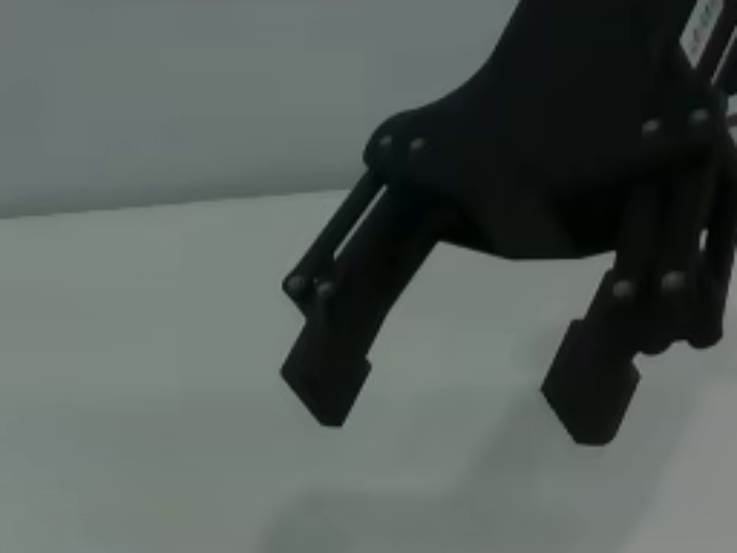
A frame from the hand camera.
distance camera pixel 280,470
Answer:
63.4 centimeters
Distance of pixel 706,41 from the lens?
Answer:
42.3 centimeters
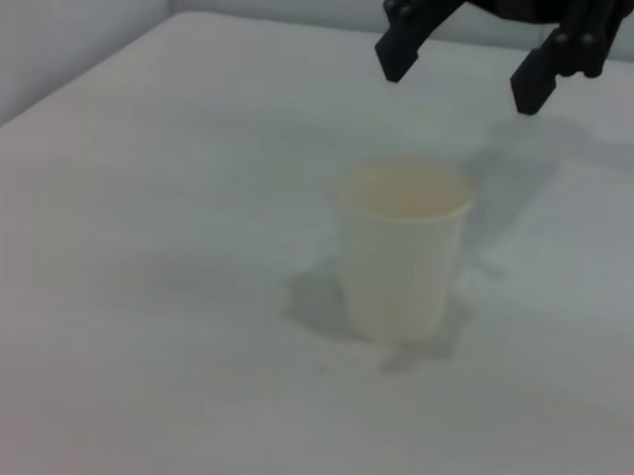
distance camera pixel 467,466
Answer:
38.8 centimeters
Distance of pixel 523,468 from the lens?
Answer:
38.9 centimeters
